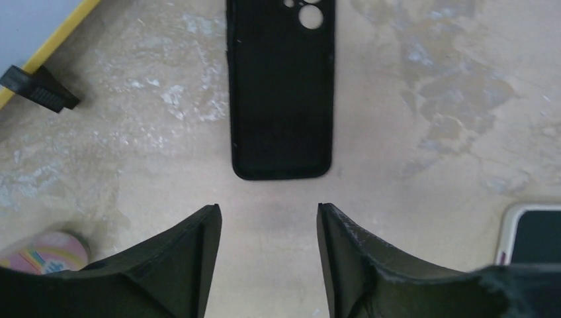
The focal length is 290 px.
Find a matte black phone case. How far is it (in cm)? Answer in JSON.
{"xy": [281, 53], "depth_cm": 20.2}
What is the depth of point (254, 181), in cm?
22.1
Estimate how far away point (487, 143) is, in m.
0.236
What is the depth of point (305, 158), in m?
0.217
